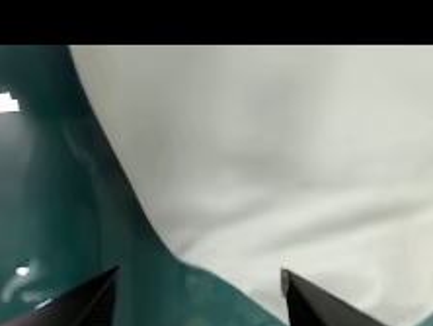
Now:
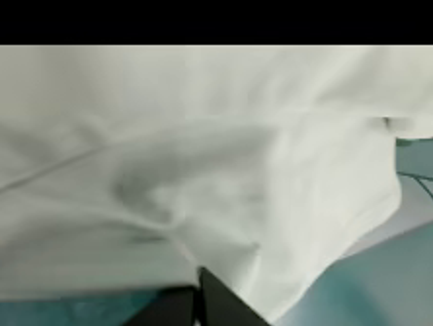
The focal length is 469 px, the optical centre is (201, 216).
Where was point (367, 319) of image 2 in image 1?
out of view
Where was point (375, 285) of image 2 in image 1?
out of view
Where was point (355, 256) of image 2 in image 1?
out of view
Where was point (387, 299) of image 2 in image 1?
out of view
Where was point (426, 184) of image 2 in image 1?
out of view
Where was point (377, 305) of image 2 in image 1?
out of view
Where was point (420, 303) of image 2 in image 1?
out of view
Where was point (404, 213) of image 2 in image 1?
out of view
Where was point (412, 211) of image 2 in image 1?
out of view
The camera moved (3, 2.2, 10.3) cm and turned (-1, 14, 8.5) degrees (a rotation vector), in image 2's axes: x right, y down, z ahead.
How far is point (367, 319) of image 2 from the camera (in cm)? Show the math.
Match in image 1: out of view, so can't triangulate
Estimated depth ≈ 41.7 cm
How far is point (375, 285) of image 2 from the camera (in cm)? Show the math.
Match in image 1: out of view, so can't triangulate
Estimated depth ≈ 39.6 cm
